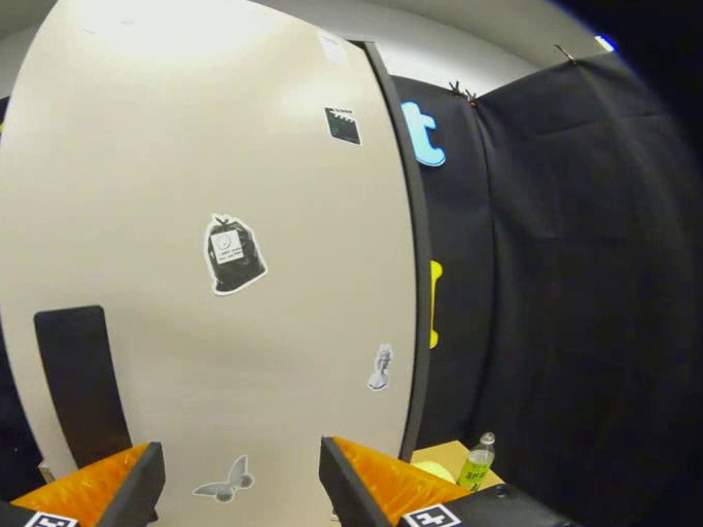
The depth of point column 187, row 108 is 25 cm.
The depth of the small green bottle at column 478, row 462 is 53 cm.
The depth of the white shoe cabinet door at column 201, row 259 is 25 cm.
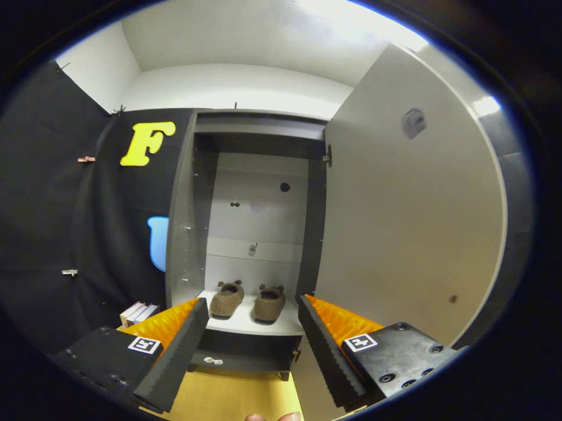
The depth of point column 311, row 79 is 111 cm.
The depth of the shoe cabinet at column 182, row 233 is 43 cm.
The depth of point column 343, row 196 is 36 cm.
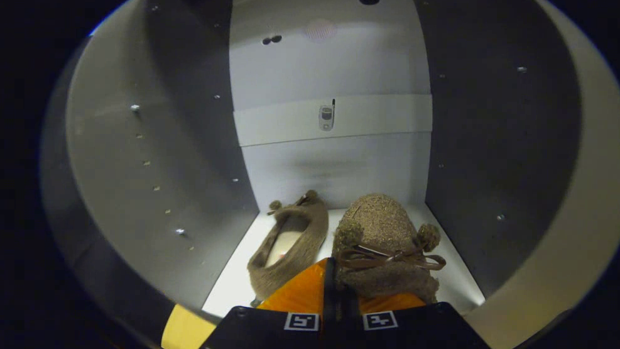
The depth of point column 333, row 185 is 38 cm.
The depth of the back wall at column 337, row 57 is 28 cm.
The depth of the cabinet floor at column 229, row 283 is 25 cm.
